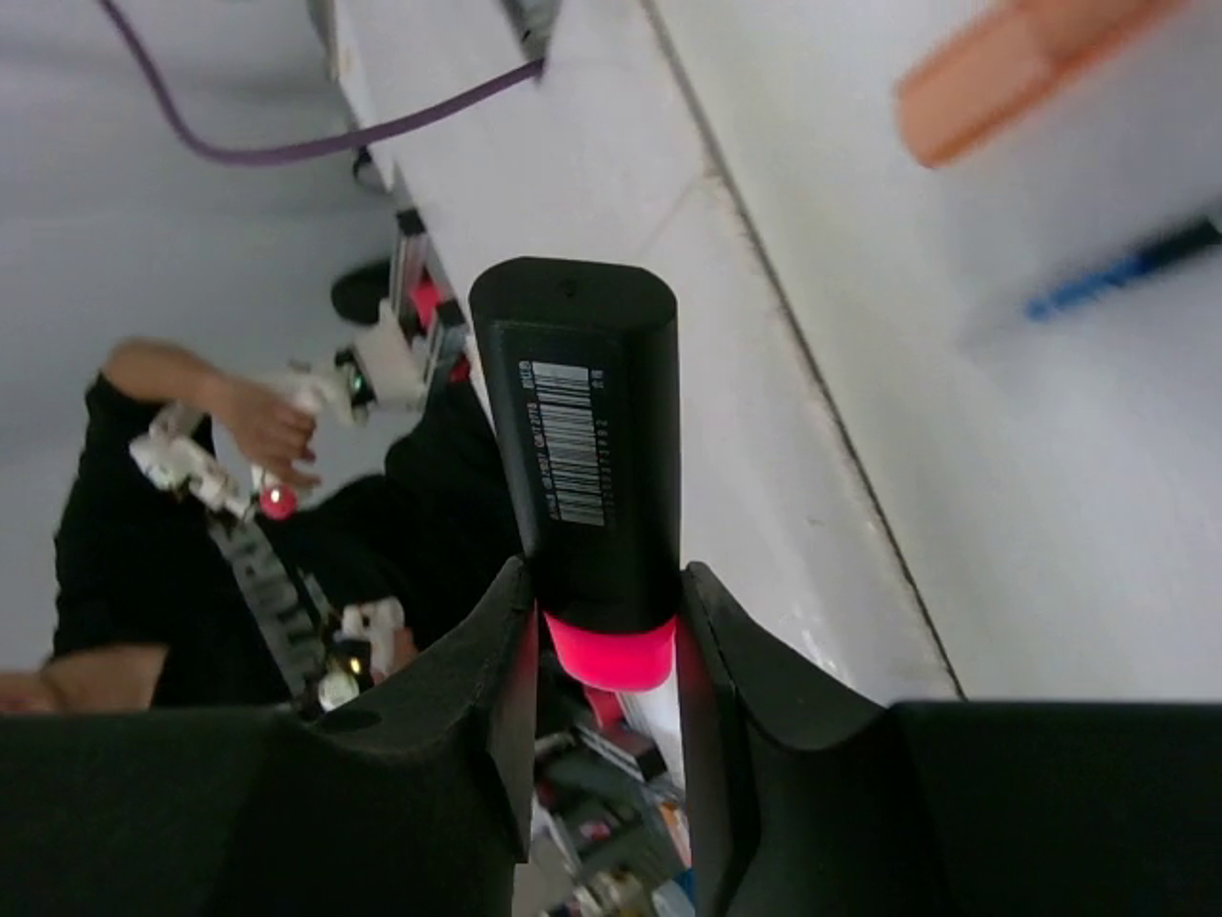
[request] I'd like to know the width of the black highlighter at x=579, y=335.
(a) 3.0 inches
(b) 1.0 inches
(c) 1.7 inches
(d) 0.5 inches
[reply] b
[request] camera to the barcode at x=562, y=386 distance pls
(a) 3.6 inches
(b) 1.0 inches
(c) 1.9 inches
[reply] a
